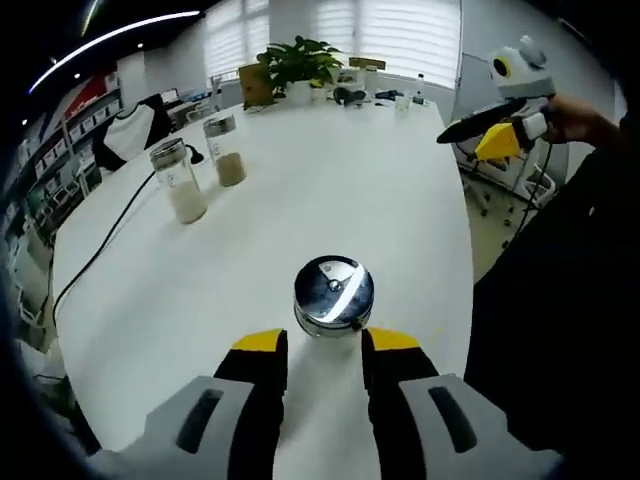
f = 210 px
The spot at pixel (478, 191) and the spot at pixel (337, 332): which one is nearer to the camera?
(1) the spot at pixel (478, 191) (2) the spot at pixel (337, 332)
2
The spot at pixel (378, 191) and the spot at pixel (364, 247): which one is nearer to the camera?
(1) the spot at pixel (378, 191) (2) the spot at pixel (364, 247)
2
The spot at pixel (349, 245) and the spot at pixel (295, 189): which one is nearer to the camera?
(1) the spot at pixel (295, 189) (2) the spot at pixel (349, 245)
2
Estimate depth: the spot at pixel (208, 178).
(1) 363 millimeters (2) 780 millimeters
1
